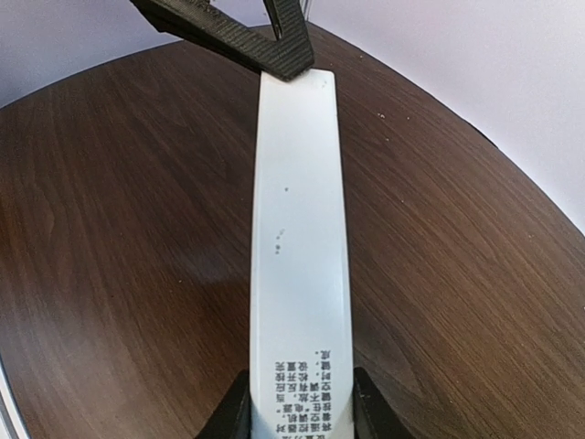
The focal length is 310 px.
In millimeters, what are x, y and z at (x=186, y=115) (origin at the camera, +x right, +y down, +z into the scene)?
(-136, -125, 351)

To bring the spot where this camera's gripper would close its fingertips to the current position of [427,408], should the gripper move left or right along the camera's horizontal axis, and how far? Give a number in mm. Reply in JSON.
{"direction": "right", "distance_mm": 103}

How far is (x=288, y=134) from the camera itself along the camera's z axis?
10.2 centimetres

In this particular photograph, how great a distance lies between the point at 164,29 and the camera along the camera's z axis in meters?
0.112

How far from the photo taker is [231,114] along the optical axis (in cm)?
36.4

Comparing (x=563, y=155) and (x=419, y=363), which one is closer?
(x=419, y=363)

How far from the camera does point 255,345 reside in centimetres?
7.9

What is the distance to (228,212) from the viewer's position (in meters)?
0.279

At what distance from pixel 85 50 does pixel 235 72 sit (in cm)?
27.2

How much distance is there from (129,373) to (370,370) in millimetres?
181

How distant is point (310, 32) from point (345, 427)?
2.271 ft

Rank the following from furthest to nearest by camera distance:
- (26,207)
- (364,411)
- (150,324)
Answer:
1. (26,207)
2. (150,324)
3. (364,411)

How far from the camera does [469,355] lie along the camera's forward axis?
0.763ft

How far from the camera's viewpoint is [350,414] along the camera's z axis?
7.2cm

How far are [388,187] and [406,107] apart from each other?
20.2 centimetres

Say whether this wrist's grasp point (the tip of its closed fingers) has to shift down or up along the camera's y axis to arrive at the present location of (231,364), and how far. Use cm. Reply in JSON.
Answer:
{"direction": "down", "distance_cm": 5.0}

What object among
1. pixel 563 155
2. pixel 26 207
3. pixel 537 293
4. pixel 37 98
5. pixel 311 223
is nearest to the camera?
pixel 311 223

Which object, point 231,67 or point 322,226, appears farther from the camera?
point 231,67

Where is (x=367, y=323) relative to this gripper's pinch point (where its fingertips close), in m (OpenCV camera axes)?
(0.056, 0.032, 0.147)

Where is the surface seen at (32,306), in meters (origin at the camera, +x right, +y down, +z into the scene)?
(-0.221, 0.074, 0.186)

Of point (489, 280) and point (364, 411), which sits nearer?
point (364, 411)

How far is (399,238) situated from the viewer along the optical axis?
297 mm

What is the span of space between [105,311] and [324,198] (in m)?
0.206

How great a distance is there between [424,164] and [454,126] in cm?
15.2

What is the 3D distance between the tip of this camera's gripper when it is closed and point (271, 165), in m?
0.072

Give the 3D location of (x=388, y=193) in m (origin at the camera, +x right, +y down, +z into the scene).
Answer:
(0.100, -0.027, 0.331)

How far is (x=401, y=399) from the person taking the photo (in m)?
0.204
